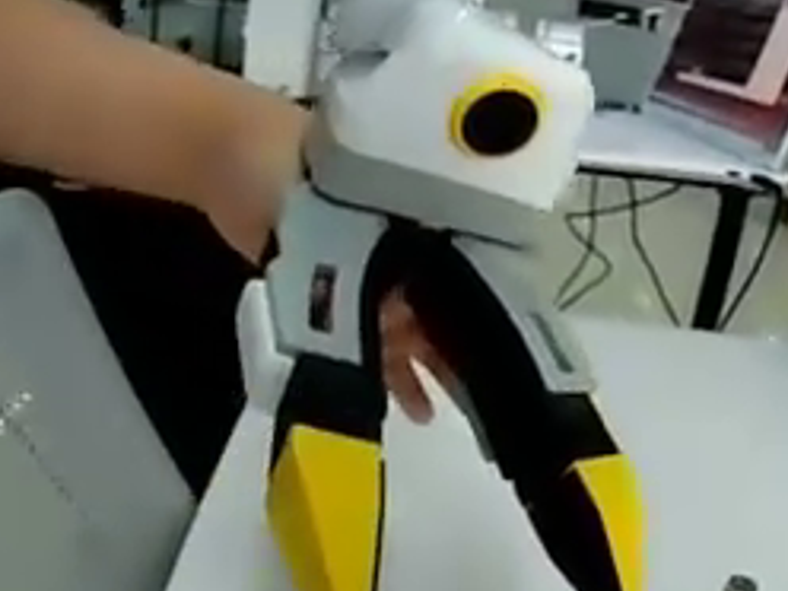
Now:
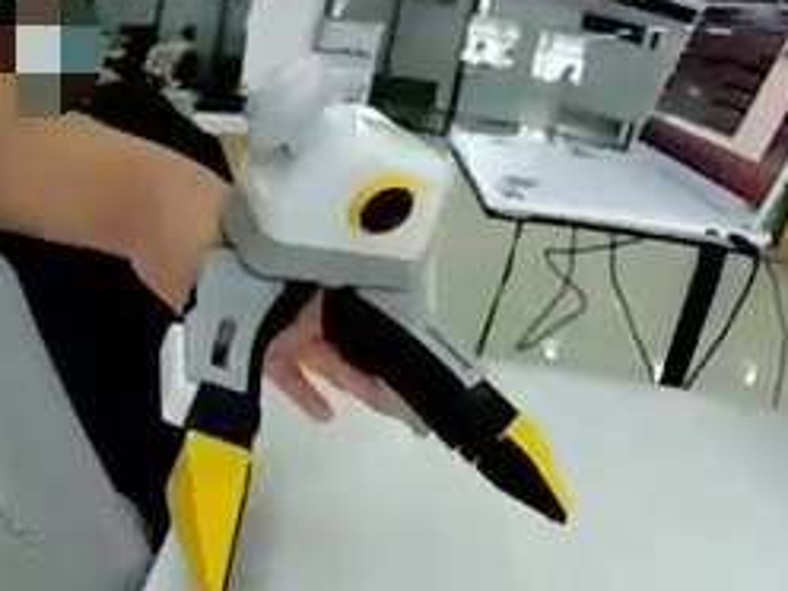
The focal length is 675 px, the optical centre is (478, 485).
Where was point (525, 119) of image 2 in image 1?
hidden
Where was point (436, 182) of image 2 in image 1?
moved
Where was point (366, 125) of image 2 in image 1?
moved
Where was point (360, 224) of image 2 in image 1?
moved
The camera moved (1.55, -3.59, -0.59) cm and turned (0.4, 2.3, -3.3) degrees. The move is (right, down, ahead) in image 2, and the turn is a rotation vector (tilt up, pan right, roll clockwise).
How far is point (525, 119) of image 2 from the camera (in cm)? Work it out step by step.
Same point in image 1: hidden, so can't triangulate
Estimated depth ≈ 460.0 cm
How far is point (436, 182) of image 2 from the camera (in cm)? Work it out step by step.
Same point in image 1: it moved, so can't triangulate
Estimated depth ≈ 23.4 cm
